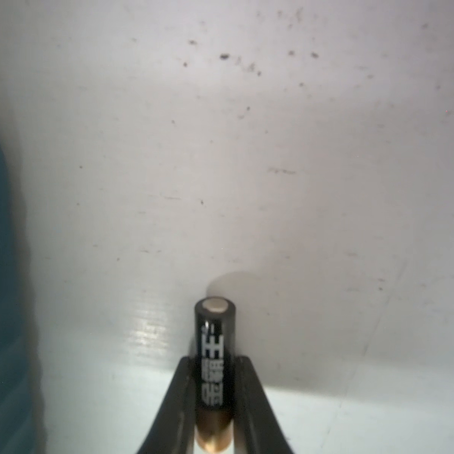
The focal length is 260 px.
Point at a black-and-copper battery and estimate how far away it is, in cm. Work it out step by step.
Location: (213, 309)
Opposite edges: (194, 374), (234, 375)
Size in the image = √((234 − 194)² + (375 − 374)²) = 40 px
Actual size ≈ 1.3 cm
Distance = focal length × actual size / size in the image = 260 × 1.3 / 40 = 8.4 cm
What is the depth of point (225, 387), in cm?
8.4
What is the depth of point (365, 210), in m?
0.080
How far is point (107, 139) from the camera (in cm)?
8.0
